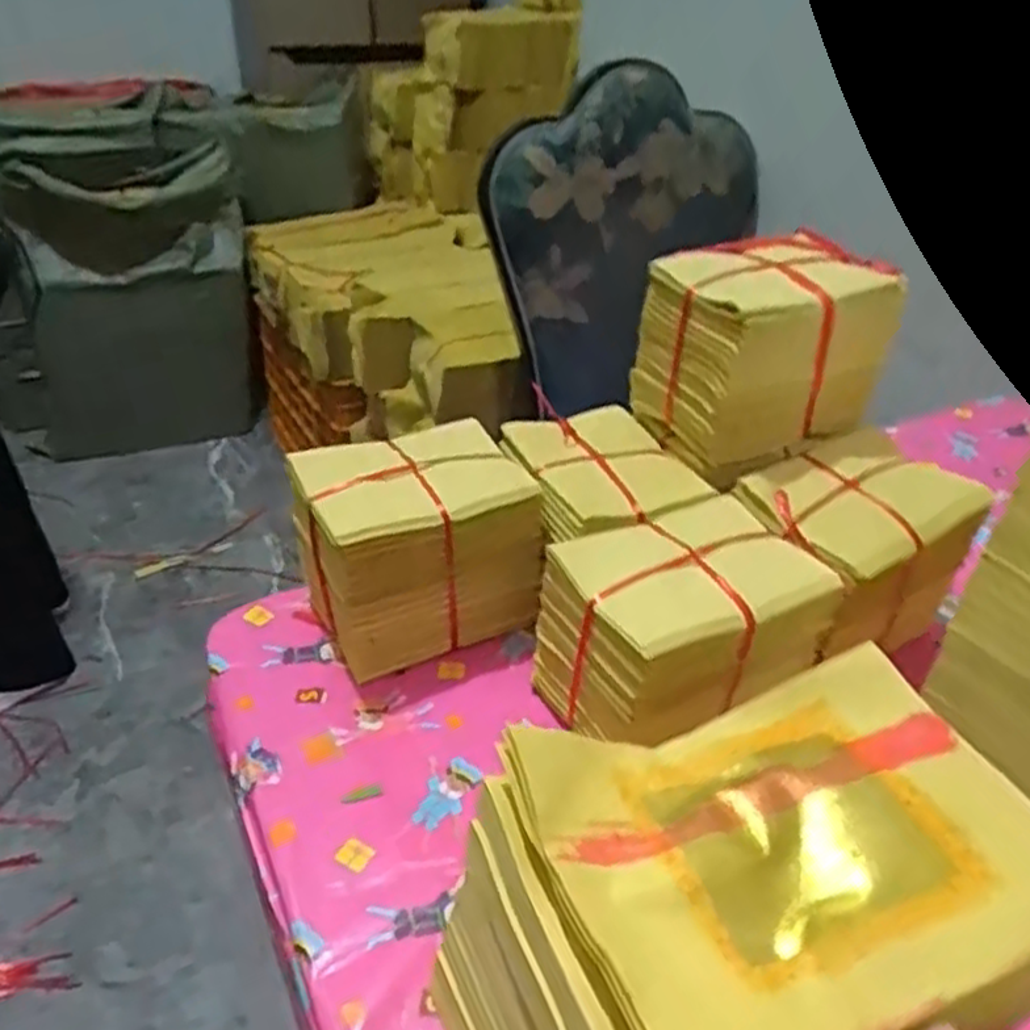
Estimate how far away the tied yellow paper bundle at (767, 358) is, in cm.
72.2
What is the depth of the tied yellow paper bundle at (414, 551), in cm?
69.6
